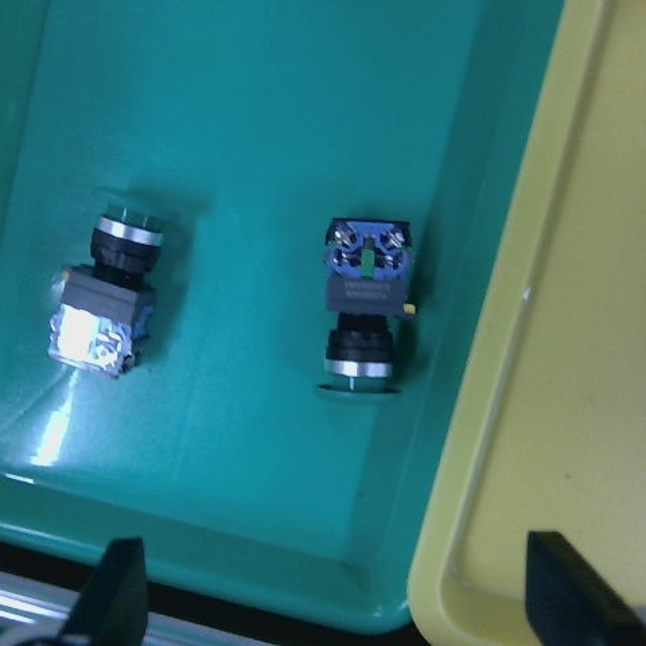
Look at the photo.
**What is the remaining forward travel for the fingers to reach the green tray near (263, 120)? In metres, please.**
0.14

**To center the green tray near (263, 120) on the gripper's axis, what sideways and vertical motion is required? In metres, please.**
left by 0.02 and up by 0.13

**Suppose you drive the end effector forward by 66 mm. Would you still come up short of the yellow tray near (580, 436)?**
yes

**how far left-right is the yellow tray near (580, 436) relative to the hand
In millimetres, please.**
right by 122

